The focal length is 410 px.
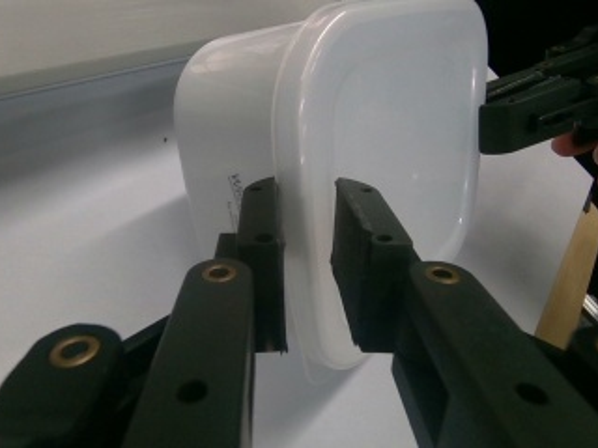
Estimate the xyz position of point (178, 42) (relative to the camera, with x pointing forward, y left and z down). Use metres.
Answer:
(0.214, 0.065, -0.098)

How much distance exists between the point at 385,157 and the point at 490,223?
18.9cm

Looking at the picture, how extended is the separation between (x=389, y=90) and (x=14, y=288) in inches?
5.91

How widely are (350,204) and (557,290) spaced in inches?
11.51

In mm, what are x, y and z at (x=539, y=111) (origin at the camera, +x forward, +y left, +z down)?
(175, -101, -48)

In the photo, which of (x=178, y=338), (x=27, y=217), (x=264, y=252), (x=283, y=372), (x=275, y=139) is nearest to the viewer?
(x=178, y=338)

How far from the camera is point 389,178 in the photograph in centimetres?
16.6

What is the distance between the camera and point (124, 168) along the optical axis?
0.588 ft

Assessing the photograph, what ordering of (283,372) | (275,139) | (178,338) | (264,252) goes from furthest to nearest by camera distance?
(283,372)
(275,139)
(264,252)
(178,338)

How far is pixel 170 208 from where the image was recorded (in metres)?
0.18

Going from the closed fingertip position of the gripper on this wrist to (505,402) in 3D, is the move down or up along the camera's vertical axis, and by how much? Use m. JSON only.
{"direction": "down", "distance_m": 0.020}

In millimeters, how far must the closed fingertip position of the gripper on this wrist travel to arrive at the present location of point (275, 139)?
28

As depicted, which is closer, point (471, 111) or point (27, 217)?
point (27, 217)

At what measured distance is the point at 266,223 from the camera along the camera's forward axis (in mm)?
91

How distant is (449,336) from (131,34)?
8.21 inches

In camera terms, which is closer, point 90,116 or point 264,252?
point 264,252

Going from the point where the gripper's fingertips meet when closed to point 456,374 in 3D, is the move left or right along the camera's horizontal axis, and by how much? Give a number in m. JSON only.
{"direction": "right", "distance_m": 0.017}

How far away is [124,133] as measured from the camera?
18.8 cm

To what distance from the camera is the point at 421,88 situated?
16.3 cm

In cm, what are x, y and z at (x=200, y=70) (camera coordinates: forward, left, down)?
(13.7, 3.4, -5.3)

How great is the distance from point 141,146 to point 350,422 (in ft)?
0.51

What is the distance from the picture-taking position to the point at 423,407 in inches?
2.79

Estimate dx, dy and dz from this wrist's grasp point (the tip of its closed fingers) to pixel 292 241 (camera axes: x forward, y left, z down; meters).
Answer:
(0.006, 0.007, 0.003)

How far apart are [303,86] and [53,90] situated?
0.459 feet

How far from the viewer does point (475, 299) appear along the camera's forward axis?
0.233ft

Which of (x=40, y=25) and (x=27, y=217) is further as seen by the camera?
(x=40, y=25)

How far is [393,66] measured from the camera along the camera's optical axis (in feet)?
0.47
